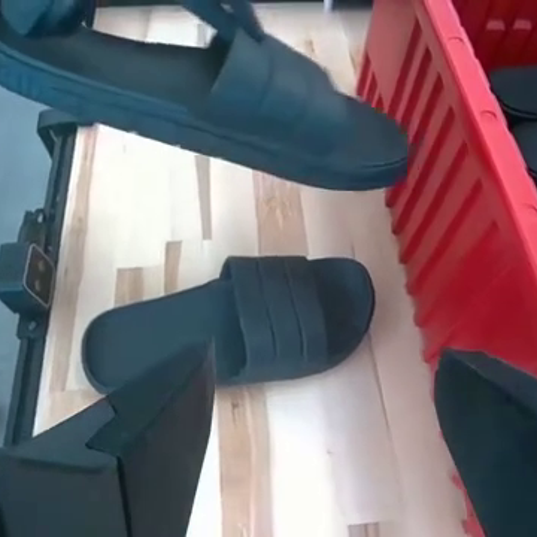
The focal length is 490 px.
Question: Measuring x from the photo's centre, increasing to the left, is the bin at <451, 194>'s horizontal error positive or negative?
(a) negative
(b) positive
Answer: (a)

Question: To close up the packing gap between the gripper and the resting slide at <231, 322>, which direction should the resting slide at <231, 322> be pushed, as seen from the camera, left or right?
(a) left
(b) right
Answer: (b)

